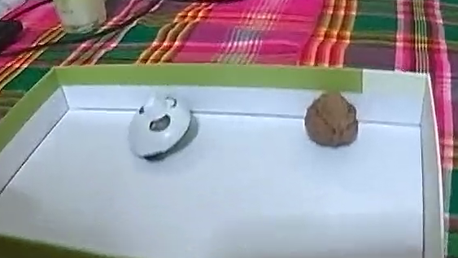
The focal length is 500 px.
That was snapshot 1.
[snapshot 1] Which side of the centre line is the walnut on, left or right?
Right.
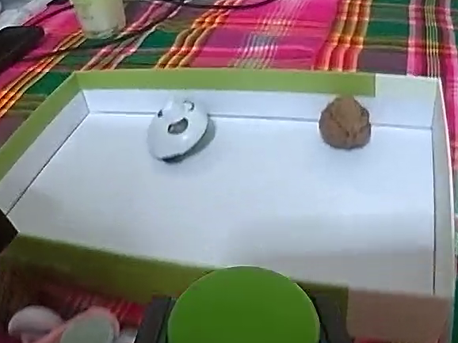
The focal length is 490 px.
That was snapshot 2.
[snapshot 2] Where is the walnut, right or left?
Right.
